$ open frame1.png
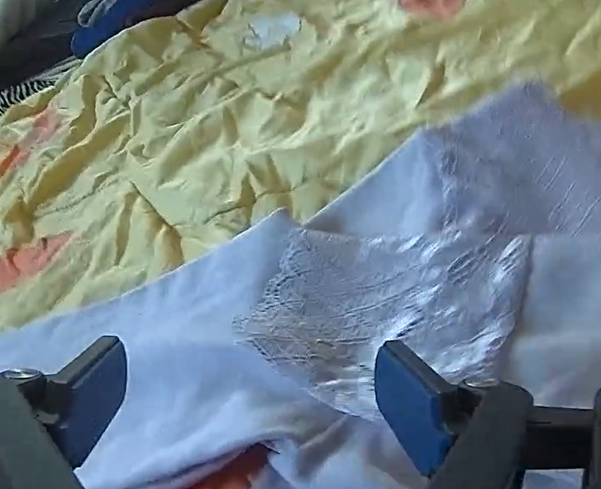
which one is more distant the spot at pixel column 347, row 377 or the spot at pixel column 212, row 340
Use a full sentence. Comparing the spot at pixel column 212, row 340 and the spot at pixel column 347, row 377, the more distant object is the spot at pixel column 212, row 340.
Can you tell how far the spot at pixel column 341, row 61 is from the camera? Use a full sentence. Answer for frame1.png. Along the camera's viewing axis, the spot at pixel column 341, row 61 is 16.9 inches out.
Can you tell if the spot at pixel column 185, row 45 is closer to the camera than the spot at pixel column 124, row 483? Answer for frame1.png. Nope
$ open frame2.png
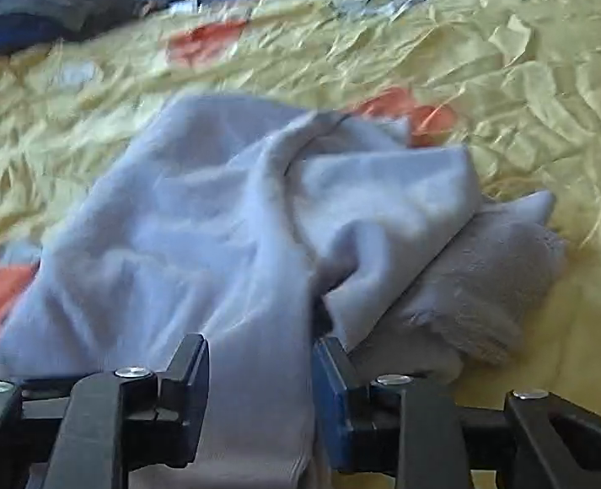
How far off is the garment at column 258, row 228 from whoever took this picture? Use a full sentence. The garment at column 258, row 228 appears at a camera distance of 9.3 inches.
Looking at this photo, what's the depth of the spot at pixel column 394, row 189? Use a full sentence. The spot at pixel column 394, row 189 is at a depth of 9.8 inches.
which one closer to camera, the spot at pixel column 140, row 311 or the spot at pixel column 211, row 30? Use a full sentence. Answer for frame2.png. For the spot at pixel column 140, row 311 versus the spot at pixel column 211, row 30, closer to the camera is the spot at pixel column 140, row 311.
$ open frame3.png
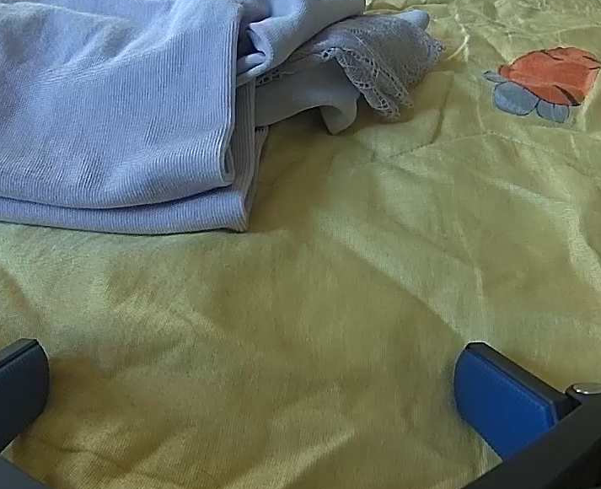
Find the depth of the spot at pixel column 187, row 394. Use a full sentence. The depth at the spot at pixel column 187, row 394 is 5.5 inches.
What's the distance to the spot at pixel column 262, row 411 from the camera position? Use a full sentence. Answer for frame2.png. Relative to the camera, the spot at pixel column 262, row 411 sits at a depth of 7.1 inches.
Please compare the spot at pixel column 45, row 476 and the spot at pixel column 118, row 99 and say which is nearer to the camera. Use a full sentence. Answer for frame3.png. In the depth comparison of the spot at pixel column 45, row 476 and the spot at pixel column 118, row 99, the closer one is the spot at pixel column 45, row 476.
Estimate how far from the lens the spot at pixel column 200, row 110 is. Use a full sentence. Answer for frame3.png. The spot at pixel column 200, row 110 is at a depth of 7.5 inches.
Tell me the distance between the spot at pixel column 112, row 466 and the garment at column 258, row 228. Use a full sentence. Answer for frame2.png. The real-world distance between the spot at pixel column 112, row 466 and the garment at column 258, row 228 is approximately 6.7 inches.
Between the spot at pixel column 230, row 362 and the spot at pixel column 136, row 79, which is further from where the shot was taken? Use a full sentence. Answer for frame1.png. Of the spot at pixel column 136, row 79 and the spot at pixel column 230, row 362, the one with the larger depth is the spot at pixel column 136, row 79.
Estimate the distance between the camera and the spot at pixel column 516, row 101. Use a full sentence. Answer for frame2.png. The spot at pixel column 516, row 101 has a depth from the camera of 14.3 inches.
